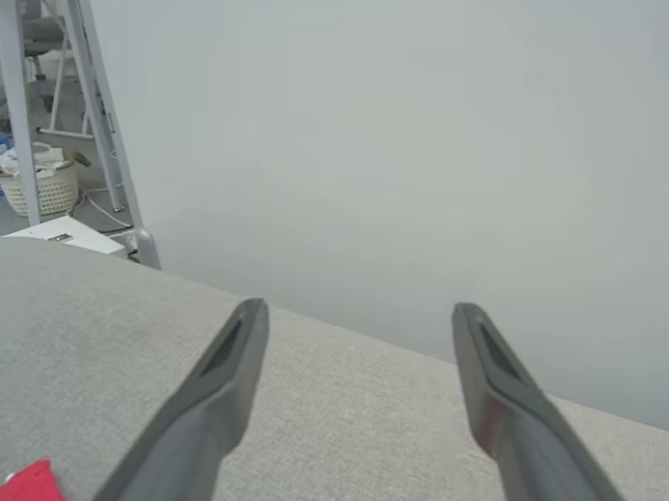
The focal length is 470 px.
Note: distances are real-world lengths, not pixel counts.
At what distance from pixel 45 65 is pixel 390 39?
115.83 inches

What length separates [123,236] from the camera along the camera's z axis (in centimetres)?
132.2

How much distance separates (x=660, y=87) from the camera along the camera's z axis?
38.9cm

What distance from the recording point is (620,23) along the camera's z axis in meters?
0.39

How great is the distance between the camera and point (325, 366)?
0.40m

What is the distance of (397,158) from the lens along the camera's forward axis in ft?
1.80

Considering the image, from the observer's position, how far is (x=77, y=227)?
1.10 metres

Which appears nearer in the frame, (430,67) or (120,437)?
(120,437)

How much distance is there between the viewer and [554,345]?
1.784 feet

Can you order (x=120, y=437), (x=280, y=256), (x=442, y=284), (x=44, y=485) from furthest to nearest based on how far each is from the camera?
(x=280, y=256)
(x=442, y=284)
(x=120, y=437)
(x=44, y=485)

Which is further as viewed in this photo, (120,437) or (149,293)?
(149,293)

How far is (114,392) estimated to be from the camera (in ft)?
1.17

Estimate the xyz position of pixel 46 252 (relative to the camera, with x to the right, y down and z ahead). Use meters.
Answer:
(-0.362, 0.003, 0.584)

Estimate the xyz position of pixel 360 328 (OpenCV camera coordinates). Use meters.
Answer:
(0.038, 0.120, 0.701)

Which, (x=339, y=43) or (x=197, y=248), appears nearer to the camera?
(x=339, y=43)

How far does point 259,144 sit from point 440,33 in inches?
11.34

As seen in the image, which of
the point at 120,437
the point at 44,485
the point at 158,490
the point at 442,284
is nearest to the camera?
the point at 158,490

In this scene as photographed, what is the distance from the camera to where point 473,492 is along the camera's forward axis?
288mm

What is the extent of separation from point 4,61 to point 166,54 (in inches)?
29.03

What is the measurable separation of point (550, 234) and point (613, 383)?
19.7 centimetres

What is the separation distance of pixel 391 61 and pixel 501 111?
0.13m

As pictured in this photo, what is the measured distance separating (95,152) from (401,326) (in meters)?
1.78

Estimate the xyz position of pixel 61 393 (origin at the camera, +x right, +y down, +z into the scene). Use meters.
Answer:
(-0.212, 0.111, 0.354)
